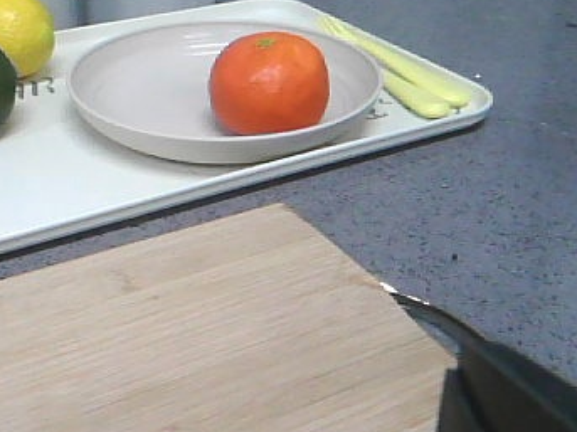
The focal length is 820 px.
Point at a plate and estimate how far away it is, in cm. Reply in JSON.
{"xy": [138, 88], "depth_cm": 57.2}
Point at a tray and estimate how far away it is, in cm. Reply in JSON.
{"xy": [52, 180], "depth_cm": 45.9}
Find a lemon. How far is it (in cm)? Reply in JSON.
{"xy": [0, 12], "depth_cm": 54.3}
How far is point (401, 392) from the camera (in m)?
0.298
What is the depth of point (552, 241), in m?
0.406
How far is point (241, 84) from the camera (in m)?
0.462
